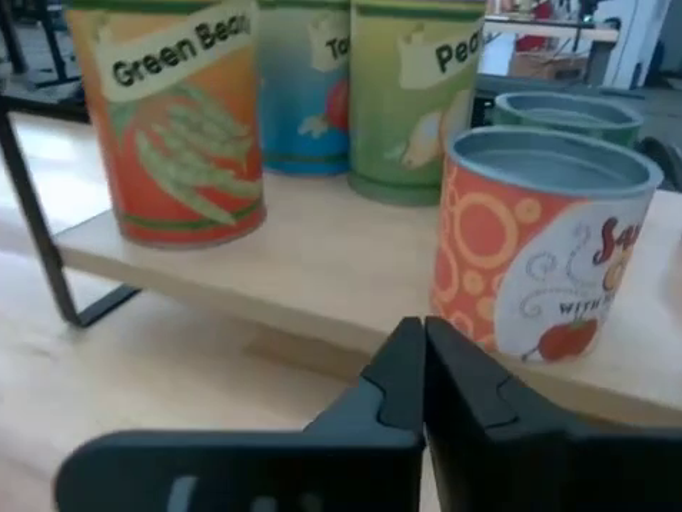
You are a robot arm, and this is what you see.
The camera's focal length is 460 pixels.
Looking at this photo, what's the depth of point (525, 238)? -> about 12.5 centimeters
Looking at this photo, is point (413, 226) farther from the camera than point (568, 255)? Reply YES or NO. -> YES
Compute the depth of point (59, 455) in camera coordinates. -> about 16.8 centimeters
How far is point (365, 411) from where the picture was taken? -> about 6.3 centimeters
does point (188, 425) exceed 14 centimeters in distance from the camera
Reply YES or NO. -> YES
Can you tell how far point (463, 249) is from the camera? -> about 14.0 centimeters
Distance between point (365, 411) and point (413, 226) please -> about 16.5 centimeters
